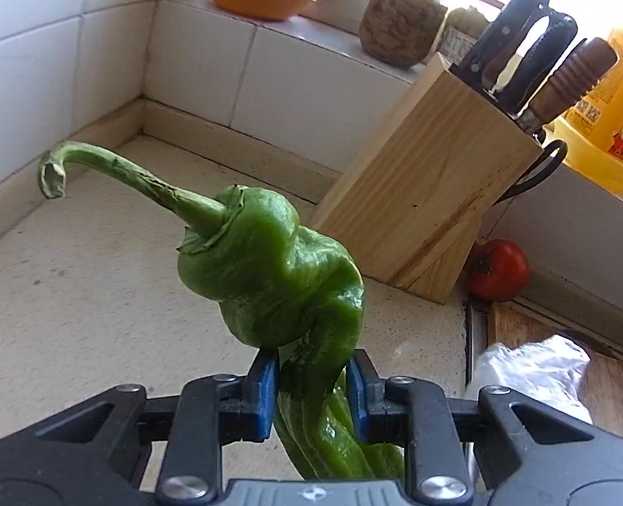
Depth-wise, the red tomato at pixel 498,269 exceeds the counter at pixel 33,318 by 0.146 m.
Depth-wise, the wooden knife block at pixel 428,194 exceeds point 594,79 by 0.098 m.
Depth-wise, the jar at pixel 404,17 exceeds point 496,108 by 0.086 m.
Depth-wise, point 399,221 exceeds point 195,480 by 0.327 m.
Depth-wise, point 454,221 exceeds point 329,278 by 0.260 m.
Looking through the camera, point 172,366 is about 0.297 m away.
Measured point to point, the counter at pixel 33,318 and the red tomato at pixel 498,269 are 0.428 m apart.
